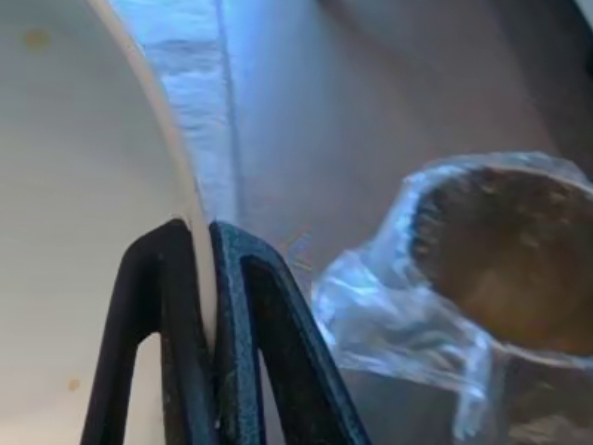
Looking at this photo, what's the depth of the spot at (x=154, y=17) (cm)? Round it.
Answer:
139 cm.
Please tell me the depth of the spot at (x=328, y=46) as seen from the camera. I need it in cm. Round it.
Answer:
139 cm.
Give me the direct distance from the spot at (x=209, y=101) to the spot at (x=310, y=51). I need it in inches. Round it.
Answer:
7 in.
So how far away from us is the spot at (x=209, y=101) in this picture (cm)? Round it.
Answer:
128 cm.
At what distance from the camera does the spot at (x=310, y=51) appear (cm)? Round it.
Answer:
137 cm.
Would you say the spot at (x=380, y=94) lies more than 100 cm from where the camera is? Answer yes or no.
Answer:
Yes.
